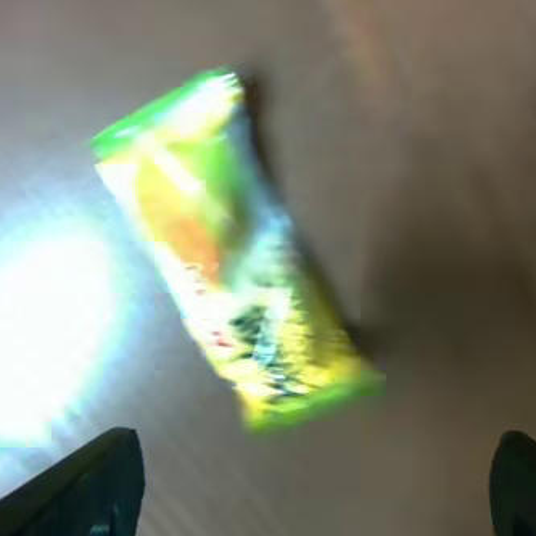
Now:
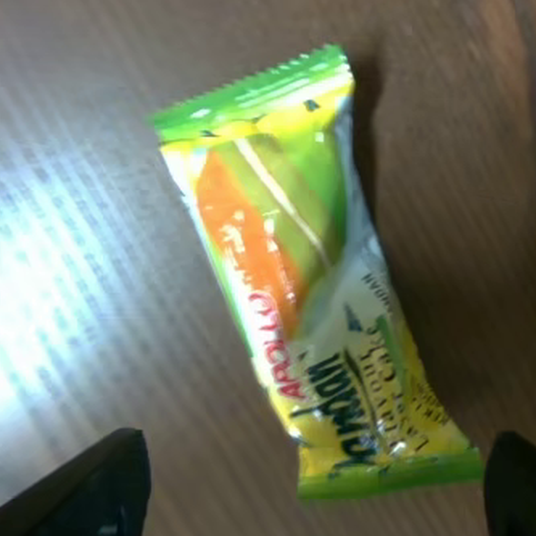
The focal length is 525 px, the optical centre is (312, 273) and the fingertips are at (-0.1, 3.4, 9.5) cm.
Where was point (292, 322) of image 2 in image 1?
[215, 284]
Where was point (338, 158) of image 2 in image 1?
[232, 152]
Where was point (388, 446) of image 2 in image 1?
[309, 378]
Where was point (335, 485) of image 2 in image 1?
[275, 420]
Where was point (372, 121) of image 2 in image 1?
[267, 122]
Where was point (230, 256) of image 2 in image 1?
[163, 240]
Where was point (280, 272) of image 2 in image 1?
[200, 247]
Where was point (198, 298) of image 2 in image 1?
[141, 281]
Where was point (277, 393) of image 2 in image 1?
[211, 345]
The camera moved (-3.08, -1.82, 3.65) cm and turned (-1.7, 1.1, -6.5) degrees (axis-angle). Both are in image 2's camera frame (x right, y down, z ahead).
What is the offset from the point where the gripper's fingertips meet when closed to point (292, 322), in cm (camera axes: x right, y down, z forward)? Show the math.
In image 1: (215, 284)
Lens distortion: small
Without the rotation = (215, 284) rotated by (1.7, -1.1, 6.5) degrees = (205, 257)
Parallax in x = 205 - 292 = -87 px
Pixels from centre = 205 - 312 = -107 px
Depth = (focal length * move right - pixels from centre * move ahead) / parallax = (525 * (-3.08) - (-107) * 3.65) / (-87) = (-1617 - (-390.55)) / (-87) = -1226.45 / (-87) = 14.1 cm
Right of the camera = (x - centre x) * depth / focal length = (292 - 312) * 14.1 / 525 = -0.5 cm
Down from the camera = (y - centre y) * depth / focal length = (322 - 273) * 14.1 / 525 = 1.3 cm
Offset = (right, down, depth) - fingertips = (-0.5, 1.3, 14.1) - (-0.1, 3.4, 9.5) = (-0.4, -2.1, 4.6) cm
Would closing now pinch that exact spot? no
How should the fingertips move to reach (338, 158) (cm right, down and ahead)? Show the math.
In image 1: (232, 152)
Lens distortion: small
Without the rotation = (232, 152) rotated by (1.7, -1.1, 6.5) degrees = (236, 126)
Parallax in x = 236 - 338 = -102 px
Pixels from centre = 236 - 312 = -76 px
Depth = (focal length * move right - pixels from centre * move ahead) / parallax = (525 * (-3.08) - (-76) * 3.65) / (-102) = (-1617 - (-277.4)) / (-102) = -1339.6 / (-102) = 13.1 cm
Right of the camera = (x - centre x) * depth / focal length = (338 - 312) * 13.1 / 525 = 0.6 cm
Down from the camera = (y - centre y) * depth / focal length = (158 - 273) * 13.1 / 525 = -2.9 cm
Offset = (right, down, depth) - fingertips = (0.6, -2.9, 13.1) - (-0.1, 3.4, 9.5) = (0.7, -6.3, 3.6) cm
Would closing now pinch that exact spot? no
